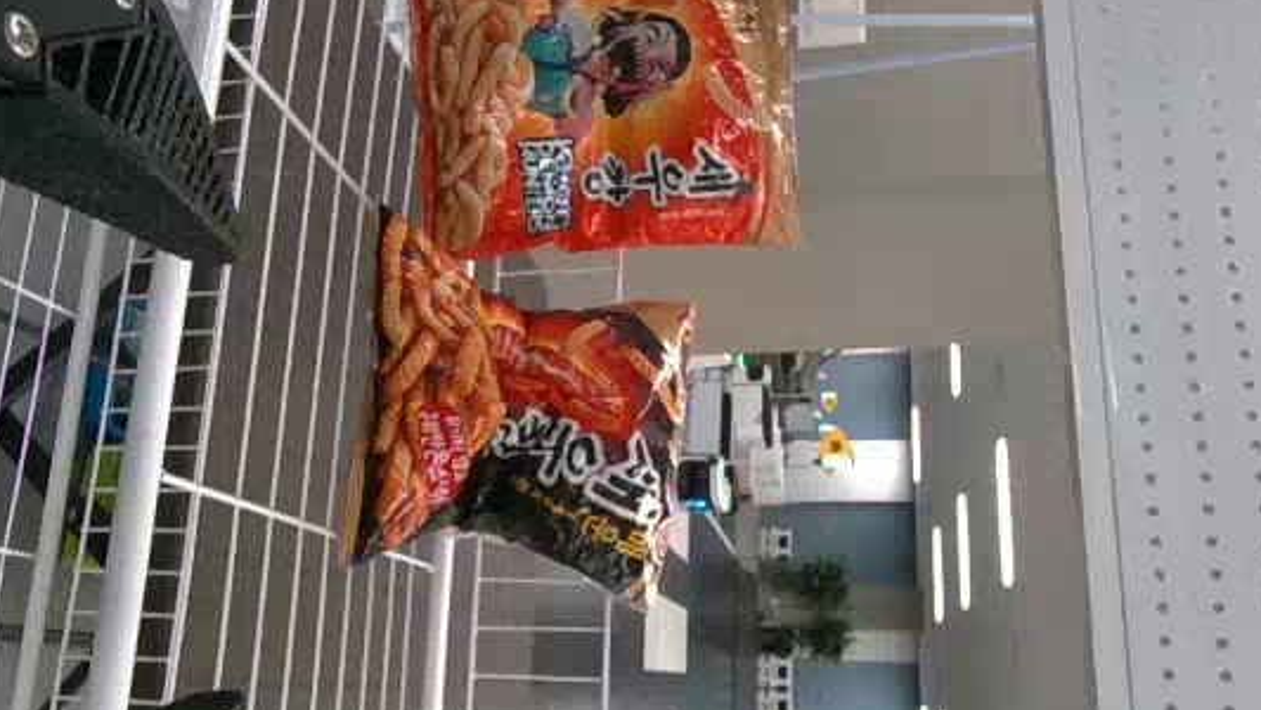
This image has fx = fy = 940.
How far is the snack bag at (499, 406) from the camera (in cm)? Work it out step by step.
True span ≈ 15.2 cm
Endpoints: (373, 385), (679, 436)
Span in the image = √((679 − 373)² + (436 − 385)²) = 310 px
Depth = focal length × true span / span in the image = 940 × 15.2 / 310 = 46.1 cm
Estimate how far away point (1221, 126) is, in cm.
49.8
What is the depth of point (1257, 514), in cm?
45.4
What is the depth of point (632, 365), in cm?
47.5
